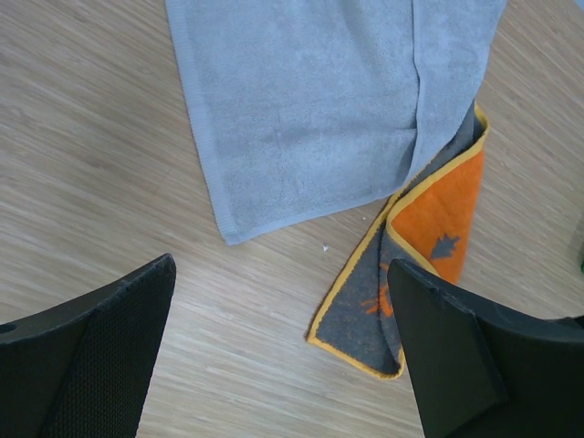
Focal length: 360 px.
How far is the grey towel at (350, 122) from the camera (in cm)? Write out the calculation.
Actual span: about 27.1 cm
Opposite edges: (192, 122), (461, 122)
Apparent span = 461 - 192 = 269 px
Distance from the camera = focal length * actual span / apparent span = 360 * 27.1 / 269 = 36.3 cm
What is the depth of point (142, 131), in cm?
30.2
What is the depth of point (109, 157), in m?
0.294
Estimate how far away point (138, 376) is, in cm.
11.1
